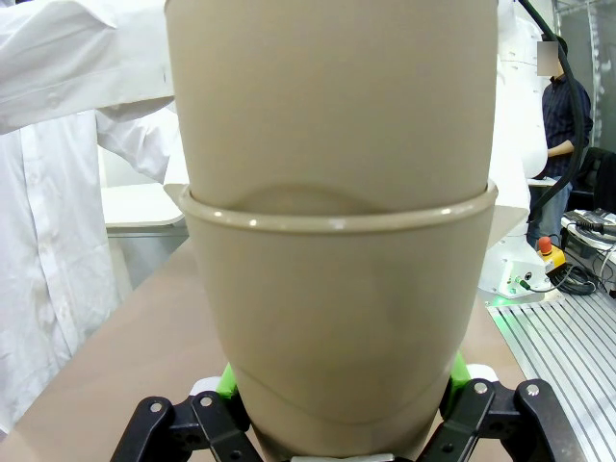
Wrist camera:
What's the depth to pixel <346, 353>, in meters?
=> 0.070m
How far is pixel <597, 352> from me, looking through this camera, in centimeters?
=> 50.7cm
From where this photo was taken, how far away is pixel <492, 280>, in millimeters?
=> 759mm
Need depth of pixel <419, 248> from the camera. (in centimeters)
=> 6.0cm
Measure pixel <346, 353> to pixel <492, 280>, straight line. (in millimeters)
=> 819mm
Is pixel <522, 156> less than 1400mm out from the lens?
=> yes
